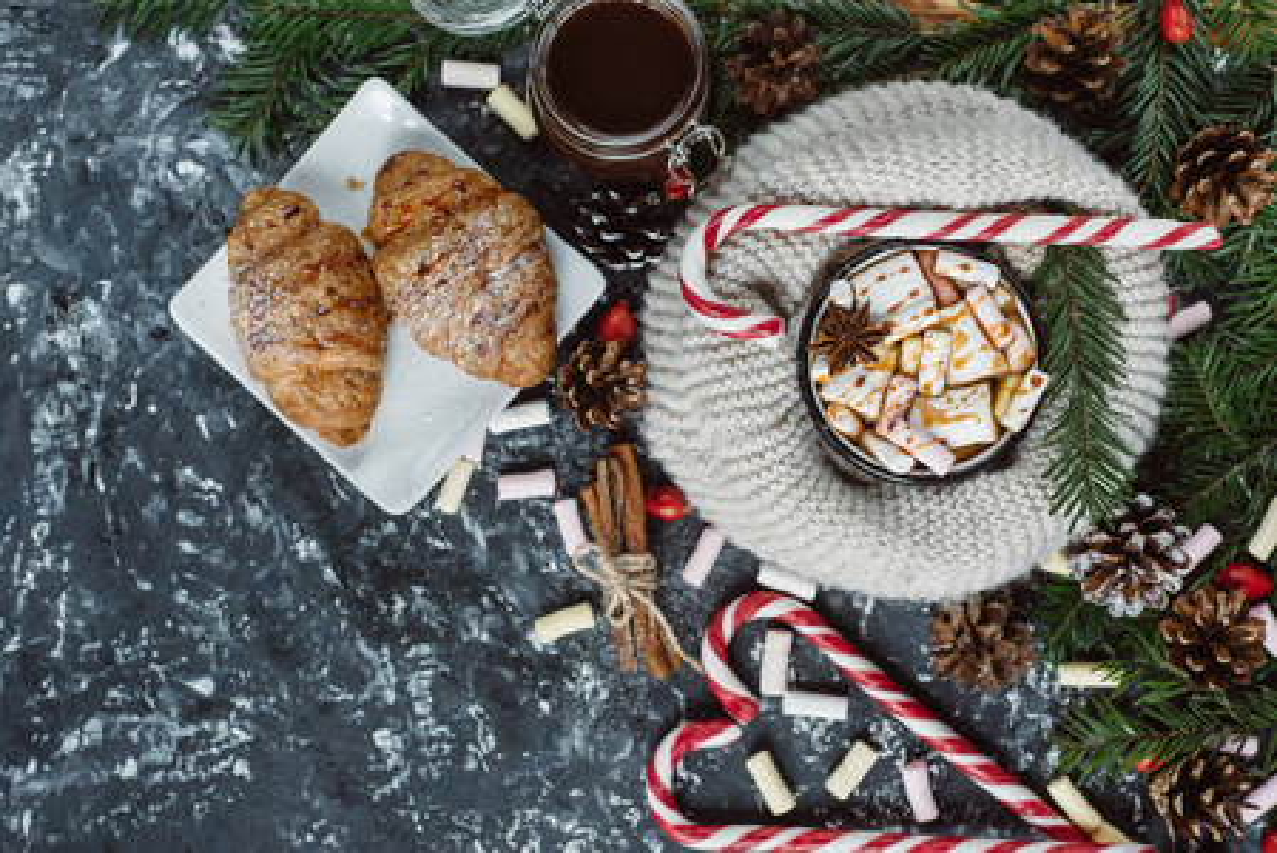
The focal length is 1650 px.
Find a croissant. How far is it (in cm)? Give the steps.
Pixel: (308, 314)
Endpoints: (265, 189), (351, 442)
Size in pixels = √((351 − 265)² + (442 − 189)²) = 267 px
Real size ≈ 10.1 cm
Depth = focal length × real size / size in pixels = 1650 × 10.1 / 267 = 62.4 cm
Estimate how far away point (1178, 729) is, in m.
0.643
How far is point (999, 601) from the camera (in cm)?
65.3
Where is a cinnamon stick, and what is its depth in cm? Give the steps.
Pixel: (604, 544)
Endpoints: (590, 487), (629, 669)
Size in pixels = √((629 − 590)² + (669 − 487)²) = 186 px
Real size ≈ 7.5 cm
Depth = focal length × real size / size in pixels = 1650 × 7.5 / 186 = 66.5 cm
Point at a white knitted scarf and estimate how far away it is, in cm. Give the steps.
Pixel: (757, 385)
Endpoints: (792, 567), (974, 89)
Size in pixels = √((974 − 792)² + (567 − 89)²) = 511 px
Real size ≈ 18.9 cm
Depth = focal length × real size / size in pixels = 1650 × 18.9 / 511 = 61.0 cm
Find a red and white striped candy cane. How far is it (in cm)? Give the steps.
Pixel: (908, 228)
Endpoints: (681, 263), (1204, 223)
Size in pixels = √((1204 − 681)² + (263 − 223)²) = 525 px
Real size ≈ 18.6 cm
Depth = focal length × real size / size in pixels = 1650 × 18.6 / 525 = 58.5 cm
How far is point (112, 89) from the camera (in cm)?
67.2
